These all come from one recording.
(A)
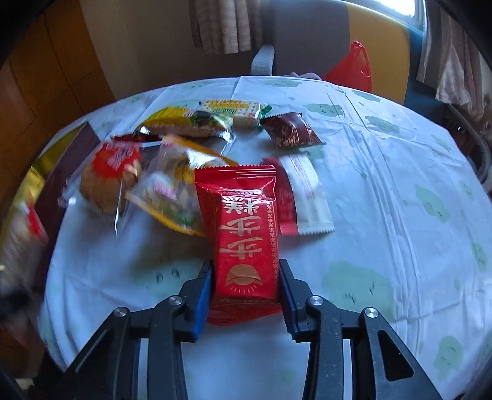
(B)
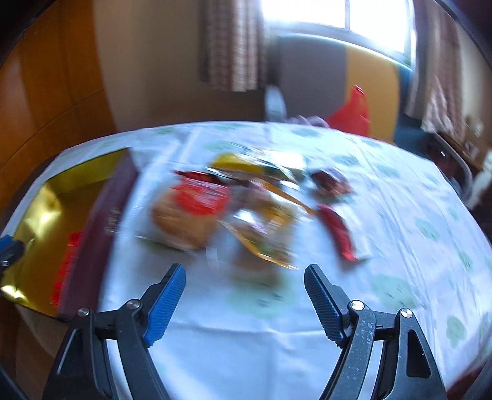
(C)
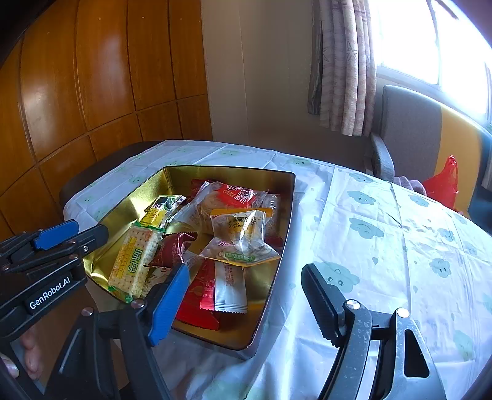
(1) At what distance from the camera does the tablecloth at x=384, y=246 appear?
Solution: roughly 24.3 cm
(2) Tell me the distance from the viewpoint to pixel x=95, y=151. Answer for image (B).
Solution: roughly 40.4 cm
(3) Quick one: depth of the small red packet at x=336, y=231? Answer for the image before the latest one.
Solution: roughly 20.1 cm
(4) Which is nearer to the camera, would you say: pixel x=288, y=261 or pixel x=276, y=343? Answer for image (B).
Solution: pixel x=276, y=343
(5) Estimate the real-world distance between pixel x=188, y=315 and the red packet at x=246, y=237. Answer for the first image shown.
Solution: roughly 5.7 cm
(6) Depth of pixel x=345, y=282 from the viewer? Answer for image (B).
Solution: roughly 16.6 cm
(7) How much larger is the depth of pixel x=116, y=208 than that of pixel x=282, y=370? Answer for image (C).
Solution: roughly 14.9 cm
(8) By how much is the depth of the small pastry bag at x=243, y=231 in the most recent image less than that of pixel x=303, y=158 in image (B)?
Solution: 11.8 cm
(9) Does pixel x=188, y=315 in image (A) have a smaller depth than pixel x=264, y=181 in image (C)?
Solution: yes
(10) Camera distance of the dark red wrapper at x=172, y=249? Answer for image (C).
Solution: roughly 20.1 cm
